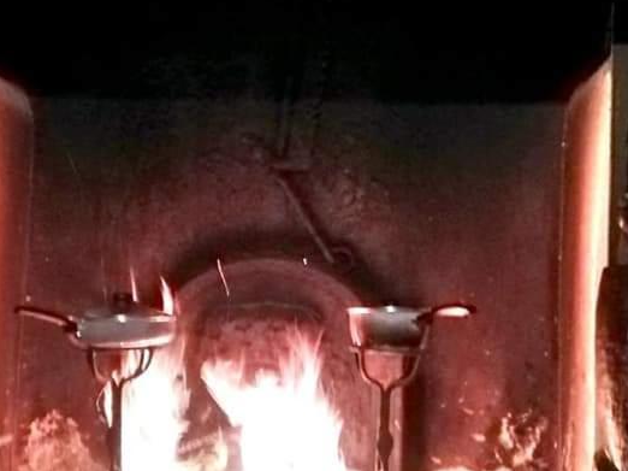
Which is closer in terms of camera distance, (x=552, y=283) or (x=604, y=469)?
(x=604, y=469)

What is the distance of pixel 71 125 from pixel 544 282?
97 centimetres

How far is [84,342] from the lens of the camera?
209 centimetres

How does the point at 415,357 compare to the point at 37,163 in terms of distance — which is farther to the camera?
the point at 37,163

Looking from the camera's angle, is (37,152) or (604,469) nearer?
(604,469)

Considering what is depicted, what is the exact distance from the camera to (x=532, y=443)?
2.54m

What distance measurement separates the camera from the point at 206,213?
102 inches

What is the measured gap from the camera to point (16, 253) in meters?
2.54

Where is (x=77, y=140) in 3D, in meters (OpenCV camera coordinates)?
(-0.47, -0.19, 2.60)

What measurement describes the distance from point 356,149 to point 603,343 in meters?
0.75

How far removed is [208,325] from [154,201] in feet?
0.88

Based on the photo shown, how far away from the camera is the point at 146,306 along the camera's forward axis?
8.26ft

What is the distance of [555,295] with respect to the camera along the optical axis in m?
2.55

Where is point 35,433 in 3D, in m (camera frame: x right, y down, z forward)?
(-0.54, 0.39, 2.55)

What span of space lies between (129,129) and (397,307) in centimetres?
70

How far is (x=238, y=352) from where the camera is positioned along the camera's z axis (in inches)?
101

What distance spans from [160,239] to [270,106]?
338 mm

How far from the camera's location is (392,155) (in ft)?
8.53

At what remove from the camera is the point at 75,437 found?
2560 mm

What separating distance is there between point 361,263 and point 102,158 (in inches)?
21.6

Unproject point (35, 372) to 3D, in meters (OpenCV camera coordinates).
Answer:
(-0.55, 0.27, 2.58)
